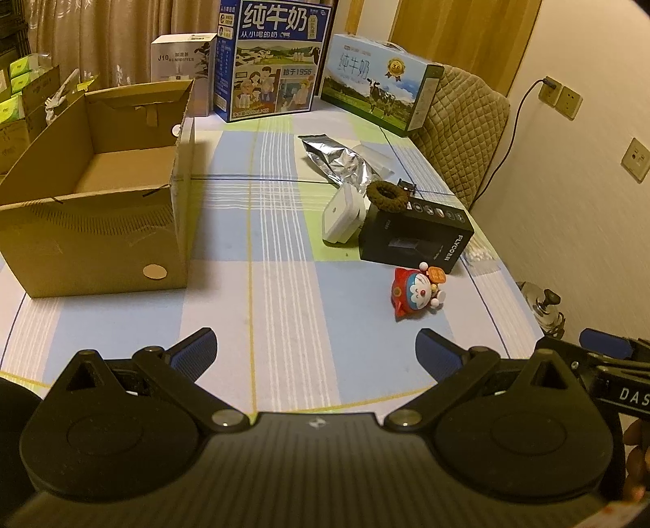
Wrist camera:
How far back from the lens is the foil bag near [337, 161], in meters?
0.481
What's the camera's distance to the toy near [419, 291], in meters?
0.303
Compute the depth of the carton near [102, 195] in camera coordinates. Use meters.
0.192
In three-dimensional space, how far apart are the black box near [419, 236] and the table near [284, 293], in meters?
0.168
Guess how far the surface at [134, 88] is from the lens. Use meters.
0.382
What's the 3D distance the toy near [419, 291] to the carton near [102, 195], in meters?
0.308
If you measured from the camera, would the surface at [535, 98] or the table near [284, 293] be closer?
table near [284, 293]
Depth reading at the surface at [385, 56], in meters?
0.596
